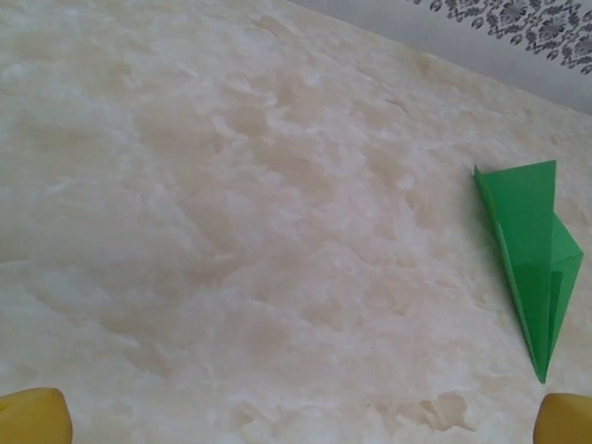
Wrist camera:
The spot at pixel column 62, row 109 is at a depth of 343 mm.
The spot at pixel column 484, row 318 is at a depth of 382 mm.
The spot at pixel column 590, row 118 is at a depth of 648 mm.
